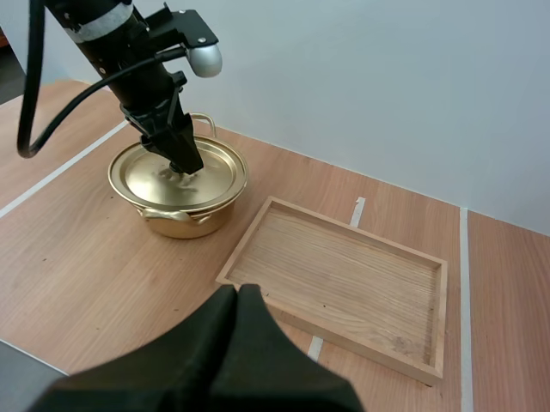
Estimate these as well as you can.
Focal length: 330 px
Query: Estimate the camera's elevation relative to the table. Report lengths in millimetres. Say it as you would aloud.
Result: Three hundred sixty-six millimetres
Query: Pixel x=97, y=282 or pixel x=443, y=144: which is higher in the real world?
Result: Pixel x=443, y=144
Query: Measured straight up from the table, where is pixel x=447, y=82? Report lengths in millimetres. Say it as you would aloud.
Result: One hundred eighty-six millimetres
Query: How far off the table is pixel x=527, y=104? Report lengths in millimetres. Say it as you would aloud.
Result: One hundred eighty-six millimetres
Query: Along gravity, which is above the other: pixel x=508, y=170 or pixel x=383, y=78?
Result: Pixel x=383, y=78
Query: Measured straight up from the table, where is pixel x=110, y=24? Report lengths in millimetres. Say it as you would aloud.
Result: Two hundred sixty-one millimetres
